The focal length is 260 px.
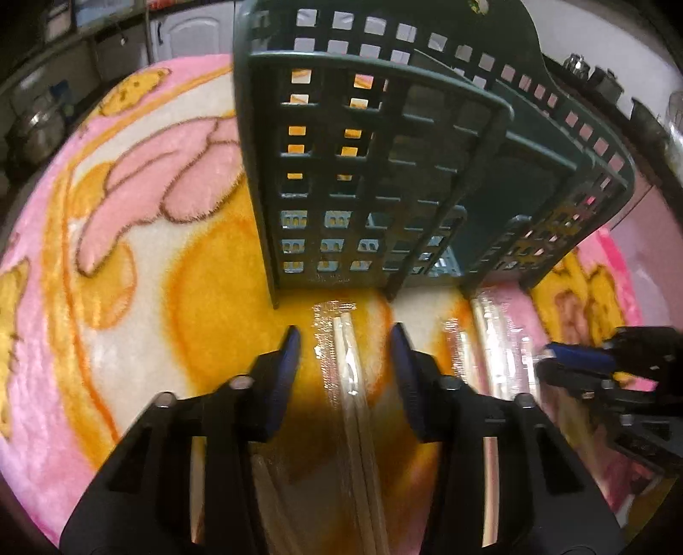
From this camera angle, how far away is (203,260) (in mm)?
131

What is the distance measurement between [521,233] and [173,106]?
35.4 cm

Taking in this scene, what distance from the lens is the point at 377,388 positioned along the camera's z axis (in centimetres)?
11.3

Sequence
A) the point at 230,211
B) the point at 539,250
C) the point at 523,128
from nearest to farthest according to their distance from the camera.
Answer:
the point at 523,128 → the point at 539,250 → the point at 230,211

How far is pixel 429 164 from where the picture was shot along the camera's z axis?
0.217 feet

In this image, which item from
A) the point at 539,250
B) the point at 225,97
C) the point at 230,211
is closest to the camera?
the point at 539,250

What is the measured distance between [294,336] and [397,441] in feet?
0.226

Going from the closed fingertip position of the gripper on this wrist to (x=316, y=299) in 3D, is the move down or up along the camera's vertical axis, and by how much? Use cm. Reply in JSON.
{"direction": "up", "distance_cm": 2.1}

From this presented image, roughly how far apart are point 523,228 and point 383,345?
87mm

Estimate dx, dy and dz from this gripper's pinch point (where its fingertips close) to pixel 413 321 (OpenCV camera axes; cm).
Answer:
(3.7, -0.9, 0.2)

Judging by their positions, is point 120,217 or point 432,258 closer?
point 432,258

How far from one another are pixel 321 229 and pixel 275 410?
2.43 inches

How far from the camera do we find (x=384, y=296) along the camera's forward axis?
137mm

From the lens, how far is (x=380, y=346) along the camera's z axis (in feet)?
0.405

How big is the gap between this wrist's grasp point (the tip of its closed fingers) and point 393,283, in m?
0.039

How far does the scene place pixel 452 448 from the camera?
0.050 metres

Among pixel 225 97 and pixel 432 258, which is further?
pixel 225 97

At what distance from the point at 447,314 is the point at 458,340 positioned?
0.016 meters

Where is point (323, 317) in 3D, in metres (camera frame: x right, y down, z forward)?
(-0.009, 0.022, 0.126)

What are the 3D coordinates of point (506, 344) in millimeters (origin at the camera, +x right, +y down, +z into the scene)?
(100, 44, 133)

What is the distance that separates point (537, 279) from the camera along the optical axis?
0.477ft

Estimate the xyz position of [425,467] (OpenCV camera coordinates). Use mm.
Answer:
(40, 93, 95)

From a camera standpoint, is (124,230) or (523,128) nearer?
(523,128)

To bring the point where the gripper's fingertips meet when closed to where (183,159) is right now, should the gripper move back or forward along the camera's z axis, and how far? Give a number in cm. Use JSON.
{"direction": "forward", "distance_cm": 3.9}

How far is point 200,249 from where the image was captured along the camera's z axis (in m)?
0.134

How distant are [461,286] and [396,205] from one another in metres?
0.089

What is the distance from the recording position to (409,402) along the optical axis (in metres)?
0.081
